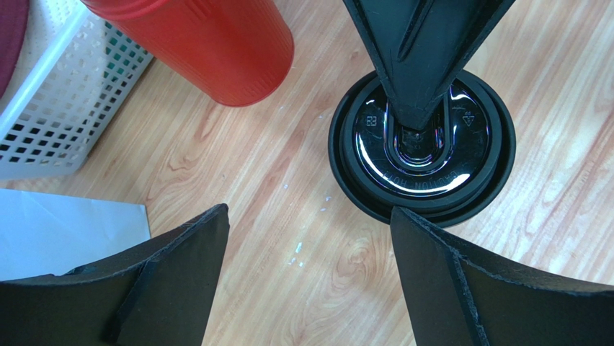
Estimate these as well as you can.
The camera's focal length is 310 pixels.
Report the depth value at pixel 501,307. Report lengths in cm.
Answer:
approximately 6.3 centimetres
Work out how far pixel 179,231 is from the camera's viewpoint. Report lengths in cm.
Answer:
approximately 10.7 centimetres
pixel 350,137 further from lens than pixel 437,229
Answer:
yes
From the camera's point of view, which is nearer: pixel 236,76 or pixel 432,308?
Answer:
pixel 432,308
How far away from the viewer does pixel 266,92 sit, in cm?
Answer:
approximately 29.4 centimetres
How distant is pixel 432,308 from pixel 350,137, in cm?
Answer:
approximately 8.2 centimetres
